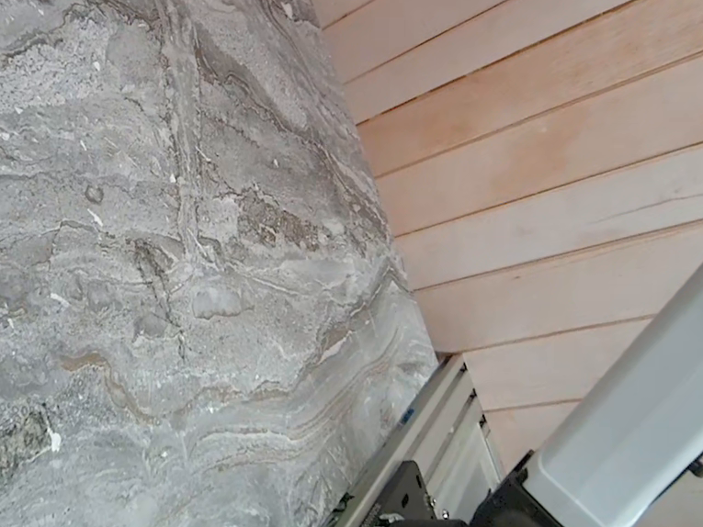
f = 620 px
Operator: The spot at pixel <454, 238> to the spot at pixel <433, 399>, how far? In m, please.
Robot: ~0.181 metres
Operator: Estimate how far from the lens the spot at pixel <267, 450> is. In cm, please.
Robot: ~42.9 centimetres
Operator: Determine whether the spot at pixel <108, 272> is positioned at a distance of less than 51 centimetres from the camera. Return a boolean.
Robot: true
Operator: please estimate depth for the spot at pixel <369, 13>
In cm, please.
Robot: ~74.7 centimetres
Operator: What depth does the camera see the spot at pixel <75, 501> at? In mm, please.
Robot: ~283 millimetres
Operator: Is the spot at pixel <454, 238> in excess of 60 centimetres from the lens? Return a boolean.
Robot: true
